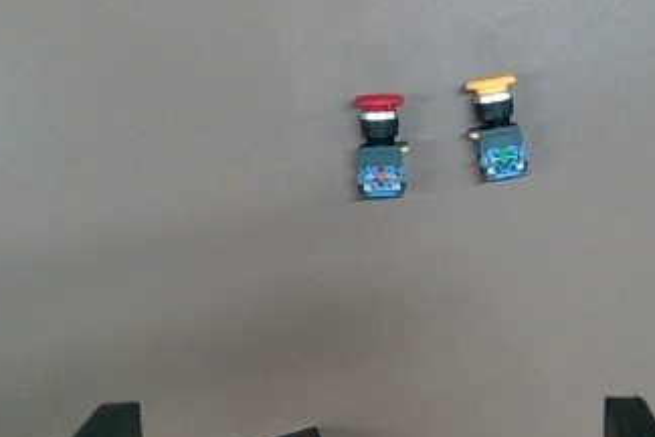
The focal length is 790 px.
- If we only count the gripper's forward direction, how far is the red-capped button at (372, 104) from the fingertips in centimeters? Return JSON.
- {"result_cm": 43.3}
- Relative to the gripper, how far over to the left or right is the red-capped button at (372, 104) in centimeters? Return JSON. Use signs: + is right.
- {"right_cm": -2.4}
